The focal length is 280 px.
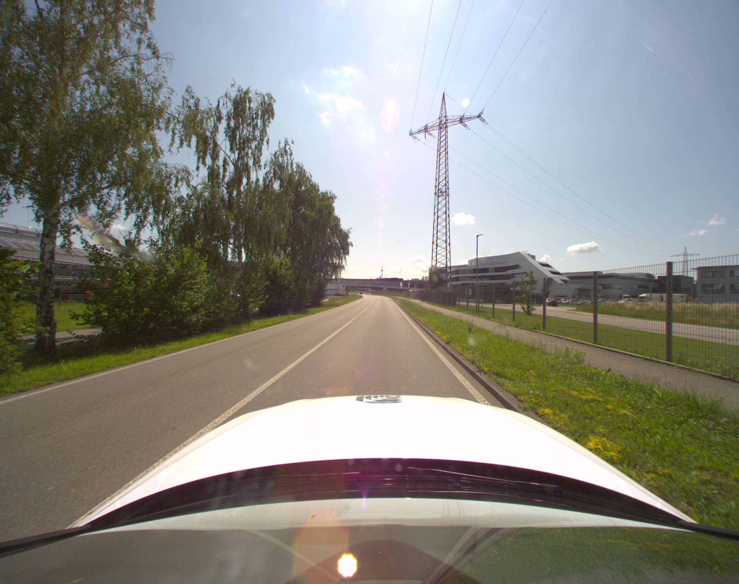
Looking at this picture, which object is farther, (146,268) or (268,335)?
(268,335)

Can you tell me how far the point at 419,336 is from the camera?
9468 mm

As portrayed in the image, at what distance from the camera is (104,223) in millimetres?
8255

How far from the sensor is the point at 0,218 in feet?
22.2

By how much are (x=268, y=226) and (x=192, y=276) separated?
260 inches

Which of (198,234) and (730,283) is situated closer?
(730,283)

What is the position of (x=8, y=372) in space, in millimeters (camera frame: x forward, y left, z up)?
(5684, 7530, -1670)

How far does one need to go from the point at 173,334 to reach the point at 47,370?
3823 mm

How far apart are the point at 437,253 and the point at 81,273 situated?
58.6m

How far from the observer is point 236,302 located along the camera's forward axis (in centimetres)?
1549

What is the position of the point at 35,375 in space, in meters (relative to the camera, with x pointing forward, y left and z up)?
(5.13, 6.31, -1.56)

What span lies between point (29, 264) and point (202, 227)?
6.65m

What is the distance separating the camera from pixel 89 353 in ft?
25.1

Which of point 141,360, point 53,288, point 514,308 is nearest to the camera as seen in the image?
point 141,360

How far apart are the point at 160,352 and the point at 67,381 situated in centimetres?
240

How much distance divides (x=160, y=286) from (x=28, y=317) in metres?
3.79

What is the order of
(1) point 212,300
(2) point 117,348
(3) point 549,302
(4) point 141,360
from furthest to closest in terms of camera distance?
(1) point 212,300 → (3) point 549,302 → (2) point 117,348 → (4) point 141,360

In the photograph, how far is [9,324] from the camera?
496 cm

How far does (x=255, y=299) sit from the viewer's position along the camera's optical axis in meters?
18.7

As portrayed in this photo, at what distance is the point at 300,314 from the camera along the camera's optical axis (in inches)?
760

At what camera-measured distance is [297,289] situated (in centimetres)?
2091

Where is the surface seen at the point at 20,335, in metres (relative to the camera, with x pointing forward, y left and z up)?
(5.18, 6.64, -0.83)
